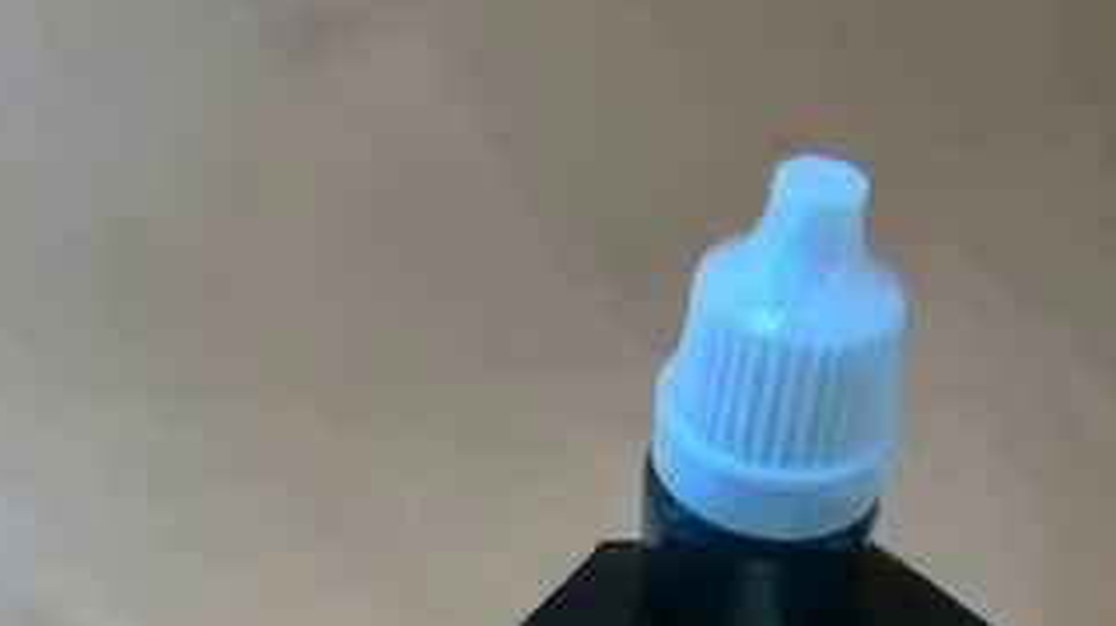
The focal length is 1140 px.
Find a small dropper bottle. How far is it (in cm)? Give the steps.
Position in the image: (778, 382)
Endpoints: (654, 413), (885, 470)
Size in the image = √((885 - 654)² + (470 - 413)²) = 238 px
Physical size ≈ 1.8 cm
Distance = focal length · physical size / size in the image = 1140 · 1.8 / 238 = 8.6 cm
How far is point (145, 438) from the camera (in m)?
0.127
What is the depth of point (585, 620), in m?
0.088
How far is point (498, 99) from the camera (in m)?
0.100
